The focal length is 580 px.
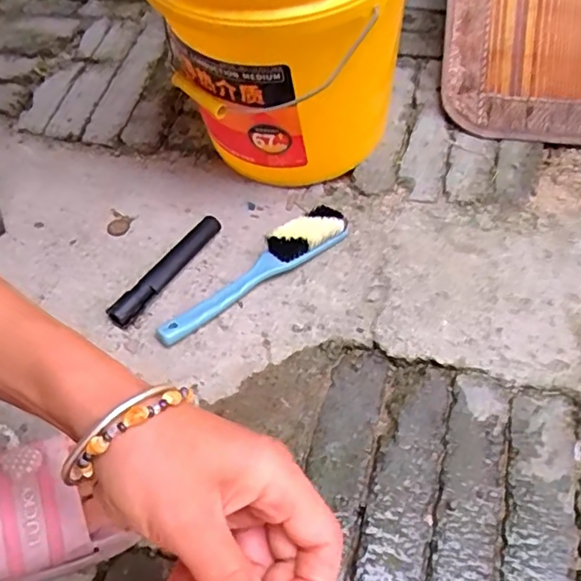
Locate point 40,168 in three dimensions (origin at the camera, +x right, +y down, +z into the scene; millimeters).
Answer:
(-316, -154, 731)

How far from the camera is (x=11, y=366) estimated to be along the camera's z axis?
10.10 inches

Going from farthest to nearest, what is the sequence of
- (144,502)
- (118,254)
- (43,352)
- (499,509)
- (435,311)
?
(118,254)
(435,311)
(499,509)
(43,352)
(144,502)

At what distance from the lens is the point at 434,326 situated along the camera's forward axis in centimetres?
55.7

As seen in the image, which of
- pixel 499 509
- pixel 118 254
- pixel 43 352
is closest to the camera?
pixel 43 352

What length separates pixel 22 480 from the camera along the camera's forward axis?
420 millimetres

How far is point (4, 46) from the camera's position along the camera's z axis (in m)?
0.88

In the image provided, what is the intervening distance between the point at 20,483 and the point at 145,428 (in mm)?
243

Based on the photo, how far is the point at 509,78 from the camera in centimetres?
76.4

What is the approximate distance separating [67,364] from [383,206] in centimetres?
47.5

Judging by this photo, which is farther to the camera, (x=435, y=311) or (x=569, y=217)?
(x=569, y=217)

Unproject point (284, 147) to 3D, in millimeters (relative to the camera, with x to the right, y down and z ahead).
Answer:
(-7, -155, 627)

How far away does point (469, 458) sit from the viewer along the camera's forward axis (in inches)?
18.86

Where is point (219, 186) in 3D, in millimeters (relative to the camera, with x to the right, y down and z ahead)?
(-86, -125, 700)

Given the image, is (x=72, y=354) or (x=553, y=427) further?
(x=553, y=427)

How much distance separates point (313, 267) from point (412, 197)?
0.15 m

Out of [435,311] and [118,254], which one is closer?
[435,311]

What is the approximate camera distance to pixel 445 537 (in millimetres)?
444

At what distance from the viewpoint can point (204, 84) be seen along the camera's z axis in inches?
23.29

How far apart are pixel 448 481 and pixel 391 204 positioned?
0.32 meters

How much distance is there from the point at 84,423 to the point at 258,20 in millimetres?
374

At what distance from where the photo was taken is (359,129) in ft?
2.25

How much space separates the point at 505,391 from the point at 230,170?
1.339 feet
